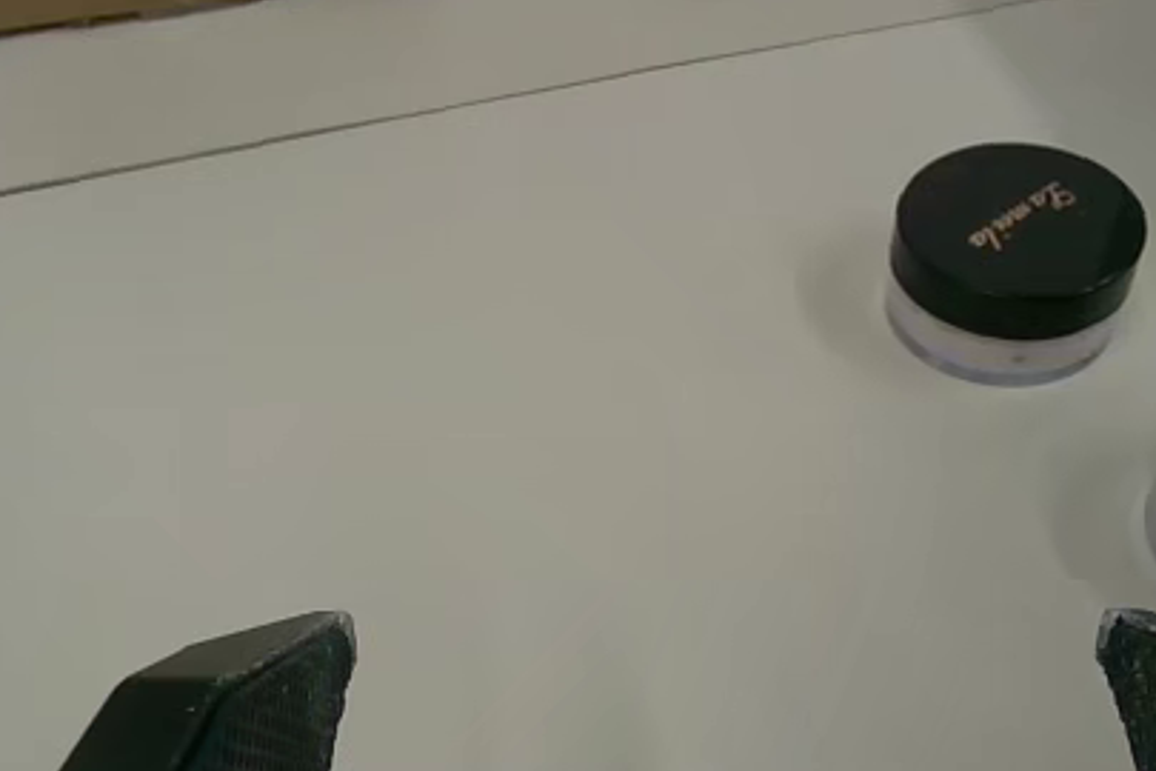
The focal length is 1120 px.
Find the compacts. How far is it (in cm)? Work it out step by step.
Location: (1017, 258)
Edge pixels: (889, 247), (1132, 281)
Size in pixels = √((1132 − 889)² + (281 − 247)²) = 245 px
True size ≈ 5.0 cm
Distance = focal length × true size ÷ size in pixels = 1120 × 5.0 ÷ 245 = 22.9 cm
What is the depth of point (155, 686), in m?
0.074
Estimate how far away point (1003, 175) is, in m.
0.245
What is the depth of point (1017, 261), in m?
0.229
